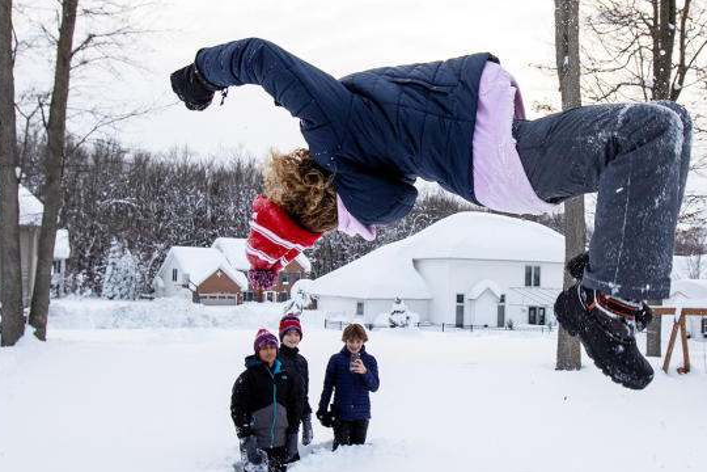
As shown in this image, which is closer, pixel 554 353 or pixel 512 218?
pixel 554 353

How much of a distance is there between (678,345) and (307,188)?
25.7 metres

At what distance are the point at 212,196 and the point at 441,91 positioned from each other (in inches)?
1053

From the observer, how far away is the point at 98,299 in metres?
40.6

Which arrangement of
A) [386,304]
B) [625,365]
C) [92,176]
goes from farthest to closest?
[92,176] → [386,304] → [625,365]

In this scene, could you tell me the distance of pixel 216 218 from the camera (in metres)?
27.2

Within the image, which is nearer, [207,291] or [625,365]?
[625,365]

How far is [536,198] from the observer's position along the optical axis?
216 cm

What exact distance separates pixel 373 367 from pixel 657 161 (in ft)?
18.2

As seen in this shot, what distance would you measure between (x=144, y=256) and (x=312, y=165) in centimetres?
4232

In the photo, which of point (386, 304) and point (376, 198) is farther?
point (386, 304)

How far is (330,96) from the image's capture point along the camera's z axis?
2185 mm

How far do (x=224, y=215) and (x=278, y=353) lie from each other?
2156cm

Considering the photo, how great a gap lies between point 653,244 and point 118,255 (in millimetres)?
43194

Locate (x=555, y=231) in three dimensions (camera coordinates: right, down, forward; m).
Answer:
(10.35, -0.24, 37.47)

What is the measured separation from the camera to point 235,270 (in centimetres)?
4069

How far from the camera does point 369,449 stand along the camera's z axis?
6.94 metres

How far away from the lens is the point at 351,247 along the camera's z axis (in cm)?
3980

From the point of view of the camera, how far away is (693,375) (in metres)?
12.6

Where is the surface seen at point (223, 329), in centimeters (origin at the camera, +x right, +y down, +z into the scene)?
(-440, 321, 2588)

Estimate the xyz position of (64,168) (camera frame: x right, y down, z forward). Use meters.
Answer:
(-6.28, -1.45, 17.13)

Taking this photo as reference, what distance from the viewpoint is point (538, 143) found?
2015 millimetres

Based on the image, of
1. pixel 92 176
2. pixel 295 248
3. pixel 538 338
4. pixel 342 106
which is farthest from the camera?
pixel 92 176
